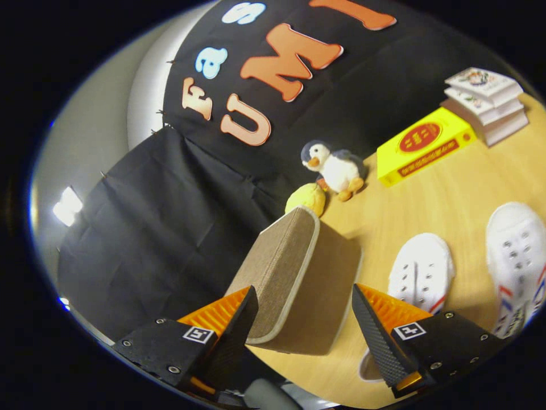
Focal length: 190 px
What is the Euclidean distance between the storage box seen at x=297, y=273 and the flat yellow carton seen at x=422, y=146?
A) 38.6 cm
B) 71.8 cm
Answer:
A)
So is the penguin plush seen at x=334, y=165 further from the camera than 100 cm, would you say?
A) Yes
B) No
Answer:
B)
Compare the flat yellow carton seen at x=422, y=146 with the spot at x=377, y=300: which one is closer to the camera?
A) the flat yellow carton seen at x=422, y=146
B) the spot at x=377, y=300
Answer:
B)
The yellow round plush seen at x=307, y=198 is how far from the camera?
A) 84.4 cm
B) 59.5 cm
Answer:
B)
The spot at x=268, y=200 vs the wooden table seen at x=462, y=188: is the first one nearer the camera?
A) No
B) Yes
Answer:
A)
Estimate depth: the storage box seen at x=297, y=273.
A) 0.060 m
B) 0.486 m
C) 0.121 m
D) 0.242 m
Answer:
D)
